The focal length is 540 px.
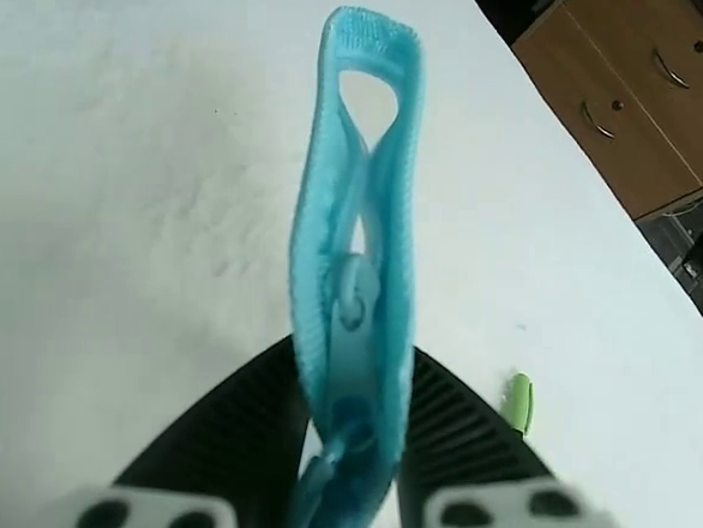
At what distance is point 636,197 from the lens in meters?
1.270

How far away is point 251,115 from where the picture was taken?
0.366m

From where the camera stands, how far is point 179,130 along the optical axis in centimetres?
33.9

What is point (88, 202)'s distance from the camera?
0.300 m

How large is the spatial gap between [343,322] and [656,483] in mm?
394

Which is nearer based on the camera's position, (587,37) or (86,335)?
(86,335)

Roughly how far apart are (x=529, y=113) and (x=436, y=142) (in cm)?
12.5

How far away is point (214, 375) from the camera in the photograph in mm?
295

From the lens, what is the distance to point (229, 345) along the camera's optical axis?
30.5cm

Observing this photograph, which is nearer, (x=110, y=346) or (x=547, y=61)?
(x=110, y=346)

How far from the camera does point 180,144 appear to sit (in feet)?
1.102

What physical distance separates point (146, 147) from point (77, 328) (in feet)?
0.377

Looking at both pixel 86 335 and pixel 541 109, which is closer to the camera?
pixel 86 335

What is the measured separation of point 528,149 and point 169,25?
0.307m

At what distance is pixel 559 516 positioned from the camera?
7.5 centimetres

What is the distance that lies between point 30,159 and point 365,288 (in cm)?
26.0

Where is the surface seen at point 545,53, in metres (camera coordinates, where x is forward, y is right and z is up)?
(1.199, 0.429, 0.467)

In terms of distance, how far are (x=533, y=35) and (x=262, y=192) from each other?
1064 mm

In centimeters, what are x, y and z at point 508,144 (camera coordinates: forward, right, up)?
(47.0, 13.6, 10.4)

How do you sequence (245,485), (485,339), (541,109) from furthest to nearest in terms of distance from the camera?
(541,109)
(485,339)
(245,485)

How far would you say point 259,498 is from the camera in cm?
8.3

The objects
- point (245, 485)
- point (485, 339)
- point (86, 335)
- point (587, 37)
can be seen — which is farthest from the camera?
point (587, 37)

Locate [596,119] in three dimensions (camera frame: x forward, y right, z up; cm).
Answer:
(122.3, 55.4, 32.6)
